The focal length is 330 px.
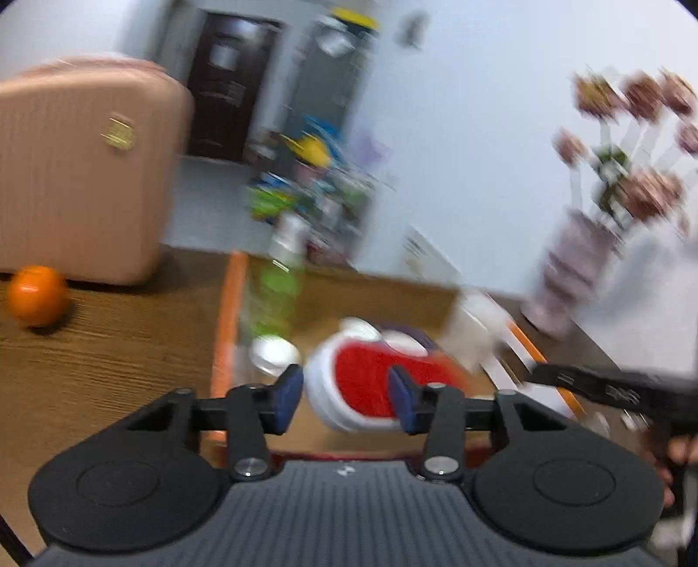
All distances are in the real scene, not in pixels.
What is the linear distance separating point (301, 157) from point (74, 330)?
8.350 ft

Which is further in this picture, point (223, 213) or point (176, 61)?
point (176, 61)

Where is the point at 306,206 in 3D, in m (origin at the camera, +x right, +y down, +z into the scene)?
(-0.306, -0.637, 2.388)

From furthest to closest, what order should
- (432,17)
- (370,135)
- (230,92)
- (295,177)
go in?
(230,92)
(295,177)
(370,135)
(432,17)

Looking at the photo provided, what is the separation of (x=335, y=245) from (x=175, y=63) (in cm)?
324.9

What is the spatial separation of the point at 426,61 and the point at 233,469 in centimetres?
200.8

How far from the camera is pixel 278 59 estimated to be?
11.342 feet

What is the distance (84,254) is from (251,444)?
12.95 inches

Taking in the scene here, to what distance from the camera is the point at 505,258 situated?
976 mm

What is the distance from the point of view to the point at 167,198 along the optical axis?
1.007 feet

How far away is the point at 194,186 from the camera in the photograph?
9.558 ft

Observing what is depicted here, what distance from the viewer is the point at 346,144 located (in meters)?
2.572

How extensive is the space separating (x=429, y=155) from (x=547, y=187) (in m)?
0.748

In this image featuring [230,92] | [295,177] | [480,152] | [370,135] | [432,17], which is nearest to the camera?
[480,152]

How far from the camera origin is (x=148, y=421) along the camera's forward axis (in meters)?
0.077

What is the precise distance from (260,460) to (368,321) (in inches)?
13.55

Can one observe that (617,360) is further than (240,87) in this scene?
No

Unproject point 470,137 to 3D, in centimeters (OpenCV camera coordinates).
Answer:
(50.6, -63.5, 117.0)

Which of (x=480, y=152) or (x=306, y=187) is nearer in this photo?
(x=480, y=152)

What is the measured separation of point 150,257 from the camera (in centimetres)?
30.7

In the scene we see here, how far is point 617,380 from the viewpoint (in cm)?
13.8

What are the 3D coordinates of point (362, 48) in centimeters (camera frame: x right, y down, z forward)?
(13.5, -210.8, 225.4)

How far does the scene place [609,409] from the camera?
0.387 meters
